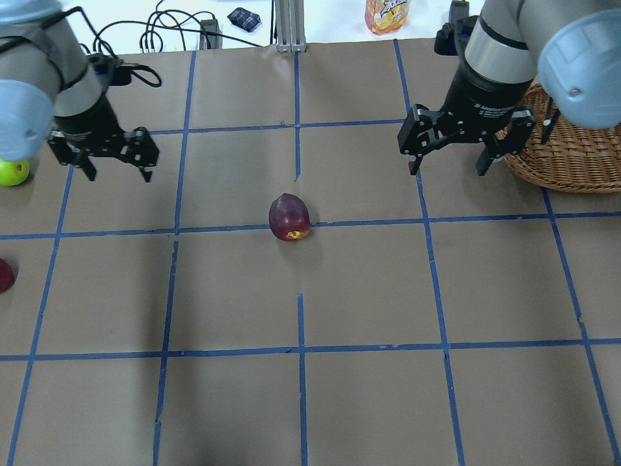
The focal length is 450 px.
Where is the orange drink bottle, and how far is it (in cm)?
(381, 17), 114.4 cm
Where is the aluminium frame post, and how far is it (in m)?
(289, 14), 0.973 m
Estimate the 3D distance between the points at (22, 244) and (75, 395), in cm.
33.1
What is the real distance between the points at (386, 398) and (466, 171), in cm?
47.1
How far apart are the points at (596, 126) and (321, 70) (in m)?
0.79
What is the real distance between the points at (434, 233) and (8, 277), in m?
0.81
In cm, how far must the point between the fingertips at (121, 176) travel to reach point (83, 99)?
18.9
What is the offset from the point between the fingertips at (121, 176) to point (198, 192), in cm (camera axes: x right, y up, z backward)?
8.2, -0.8, -20.7
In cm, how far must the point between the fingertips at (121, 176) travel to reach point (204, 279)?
24.3
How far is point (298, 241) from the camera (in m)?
0.87
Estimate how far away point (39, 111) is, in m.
0.43
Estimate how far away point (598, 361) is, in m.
0.75
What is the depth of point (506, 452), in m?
0.70
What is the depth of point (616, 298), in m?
0.80
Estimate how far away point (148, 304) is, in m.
0.83
